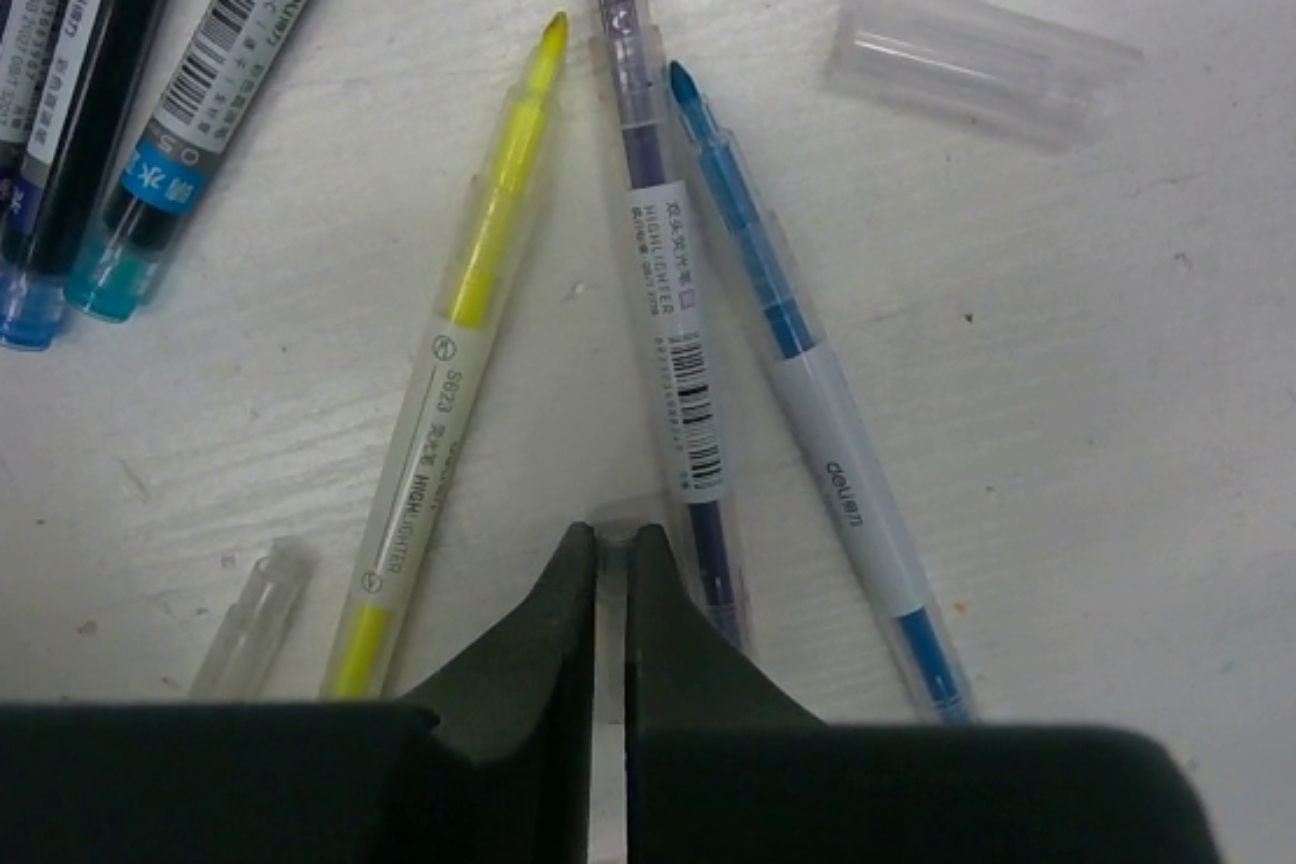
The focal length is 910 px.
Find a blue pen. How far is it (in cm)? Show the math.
Position in the image: (793, 348)
Opposite edges: (784, 408), (844, 383)
Size in pixels = √((844 − 784)² + (408 − 383)²) = 65 px
True size ≈ 1.0 cm
Distance from the camera = focal length × true size / size in pixels = 910 × 1.0 / 65 = 14.0 cm
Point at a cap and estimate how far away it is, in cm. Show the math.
Position in the image: (917, 45)
Opposite edges: (841, 25), (1100, 101)
Size in pixels = √((1100 − 841)² + (101 − 25)²) = 270 px
True size ≈ 4.1 cm
Distance from the camera = focal length × true size / size in pixels = 910 × 4.1 / 270 = 13.8 cm
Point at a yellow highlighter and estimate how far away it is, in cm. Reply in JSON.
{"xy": [455, 343], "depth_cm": 13.5}
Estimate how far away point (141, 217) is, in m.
0.127
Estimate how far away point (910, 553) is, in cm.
15.4
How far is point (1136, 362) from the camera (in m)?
0.147
